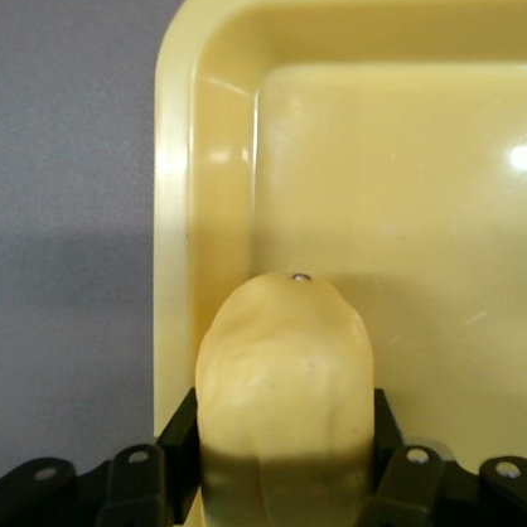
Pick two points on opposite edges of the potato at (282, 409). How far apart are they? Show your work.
Physical size ≈ 4.6 cm
Opposite edges: (198, 409), (373, 409)
Size in the image = 373 - 198 = 175 px
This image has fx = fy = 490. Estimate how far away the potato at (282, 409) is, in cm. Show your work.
Distance = focal length · physical size / size in the image = 490 · 4.6 / 175 = 12.9 cm
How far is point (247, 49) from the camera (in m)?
0.171
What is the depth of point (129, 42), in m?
0.193
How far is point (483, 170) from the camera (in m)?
0.170
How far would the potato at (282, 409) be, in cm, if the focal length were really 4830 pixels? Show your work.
Distance = focal length · physical size / size in the image = 4830 · 4.6 / 175 = 127.0 cm
